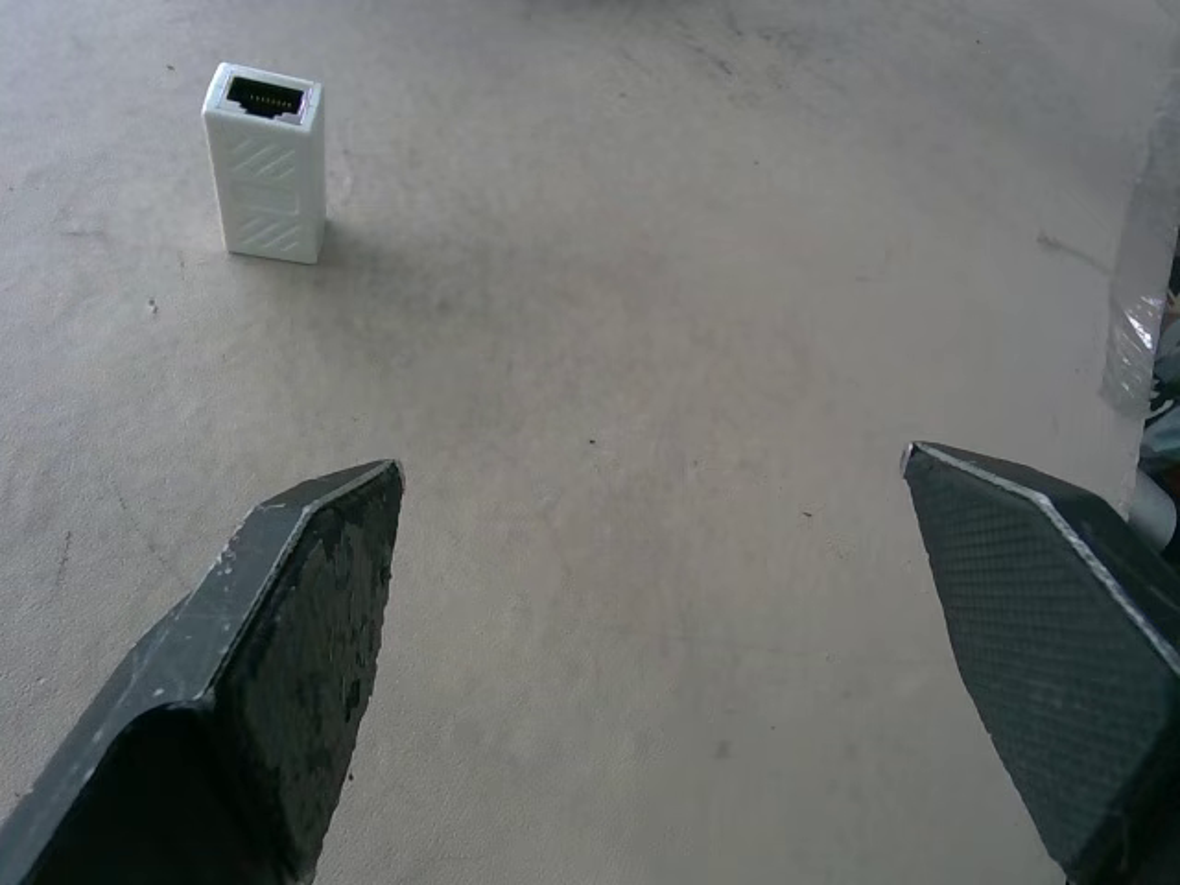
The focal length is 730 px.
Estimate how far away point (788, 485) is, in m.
0.174
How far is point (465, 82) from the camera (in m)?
0.218
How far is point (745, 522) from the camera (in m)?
0.167
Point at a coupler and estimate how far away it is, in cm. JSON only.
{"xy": [268, 163], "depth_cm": 14.9}
